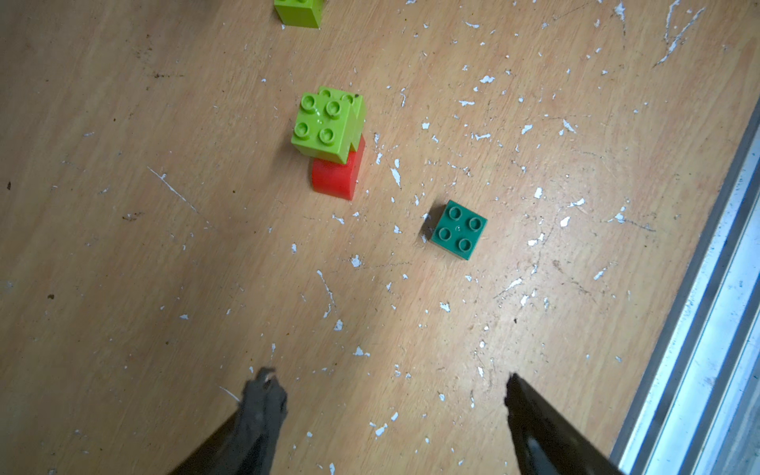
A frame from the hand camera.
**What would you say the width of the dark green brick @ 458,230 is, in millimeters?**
About 31 mm.

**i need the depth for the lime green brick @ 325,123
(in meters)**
About 0.164 m.

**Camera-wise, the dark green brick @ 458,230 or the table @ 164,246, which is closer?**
The dark green brick.

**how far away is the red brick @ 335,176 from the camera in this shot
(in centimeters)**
About 20.2 cm.

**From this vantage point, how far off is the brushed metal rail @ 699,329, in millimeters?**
About 202 mm.

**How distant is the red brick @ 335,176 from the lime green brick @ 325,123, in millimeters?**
About 44 mm.

